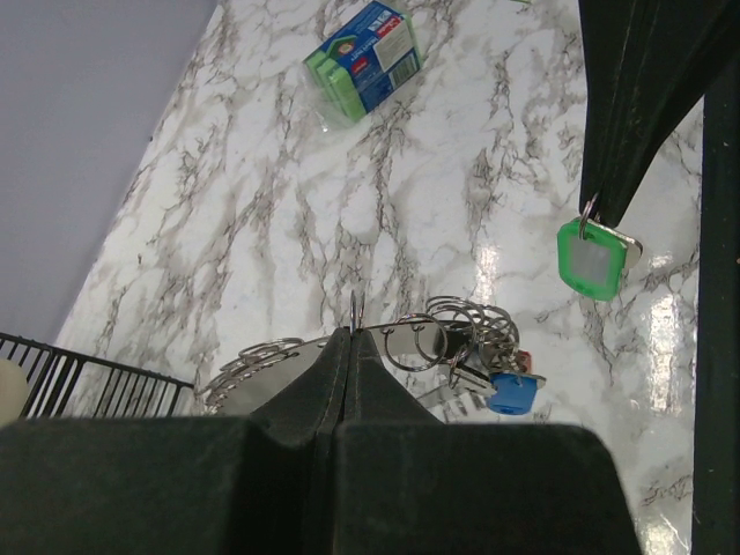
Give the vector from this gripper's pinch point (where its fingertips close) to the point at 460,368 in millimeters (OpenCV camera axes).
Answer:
(40, 14, 27)

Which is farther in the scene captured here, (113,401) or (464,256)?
(113,401)

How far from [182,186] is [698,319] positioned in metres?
0.617

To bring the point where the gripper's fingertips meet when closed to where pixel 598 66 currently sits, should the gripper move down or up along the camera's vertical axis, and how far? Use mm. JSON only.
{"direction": "up", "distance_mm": 74}

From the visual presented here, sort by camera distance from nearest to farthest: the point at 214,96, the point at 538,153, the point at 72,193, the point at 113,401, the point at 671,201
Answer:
the point at 671,201
the point at 538,153
the point at 113,401
the point at 72,193
the point at 214,96

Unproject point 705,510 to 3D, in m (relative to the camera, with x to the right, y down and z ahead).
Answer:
(0.248, 0.169, 0.334)

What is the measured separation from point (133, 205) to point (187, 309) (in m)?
0.210

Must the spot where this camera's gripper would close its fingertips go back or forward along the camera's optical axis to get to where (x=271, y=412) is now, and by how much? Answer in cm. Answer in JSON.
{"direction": "back", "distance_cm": 6.8}

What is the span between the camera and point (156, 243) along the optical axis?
1.963 feet

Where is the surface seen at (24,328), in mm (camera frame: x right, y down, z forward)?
(-432, 57, 555)

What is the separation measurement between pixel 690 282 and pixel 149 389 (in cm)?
56.0

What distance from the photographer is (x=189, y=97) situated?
2.276 ft

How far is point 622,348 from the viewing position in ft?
1.274

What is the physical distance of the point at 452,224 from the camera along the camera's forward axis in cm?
48.0

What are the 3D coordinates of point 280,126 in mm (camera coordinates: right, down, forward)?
(-126, -212, 612)

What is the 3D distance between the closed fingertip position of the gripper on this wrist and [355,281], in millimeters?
342

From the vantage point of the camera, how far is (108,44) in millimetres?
607

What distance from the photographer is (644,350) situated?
0.383m

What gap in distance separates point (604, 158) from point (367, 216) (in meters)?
0.397

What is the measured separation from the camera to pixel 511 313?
428 mm

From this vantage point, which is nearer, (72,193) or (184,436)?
(184,436)

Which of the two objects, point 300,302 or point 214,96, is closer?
point 300,302

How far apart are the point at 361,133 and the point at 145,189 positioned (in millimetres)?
327

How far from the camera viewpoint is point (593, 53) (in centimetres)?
11.4

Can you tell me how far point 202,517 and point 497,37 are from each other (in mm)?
640

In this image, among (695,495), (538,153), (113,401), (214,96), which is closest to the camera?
(695,495)

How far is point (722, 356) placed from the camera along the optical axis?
0.368m
